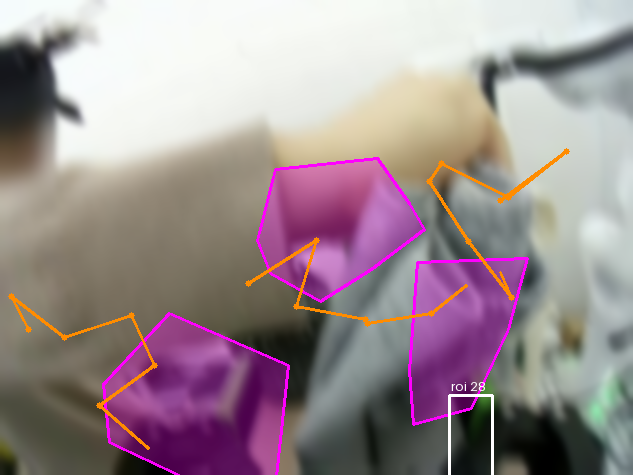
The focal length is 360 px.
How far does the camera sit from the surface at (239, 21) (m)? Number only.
1.49
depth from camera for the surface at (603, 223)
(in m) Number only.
0.54
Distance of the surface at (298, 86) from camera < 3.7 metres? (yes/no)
Yes.
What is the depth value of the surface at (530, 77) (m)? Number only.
1.32
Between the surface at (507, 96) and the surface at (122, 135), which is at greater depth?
surface at (122, 135)
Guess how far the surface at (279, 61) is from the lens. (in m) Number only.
1.55
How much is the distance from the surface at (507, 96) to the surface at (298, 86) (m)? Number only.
0.98
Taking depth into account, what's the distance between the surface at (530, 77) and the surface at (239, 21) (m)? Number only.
1.41
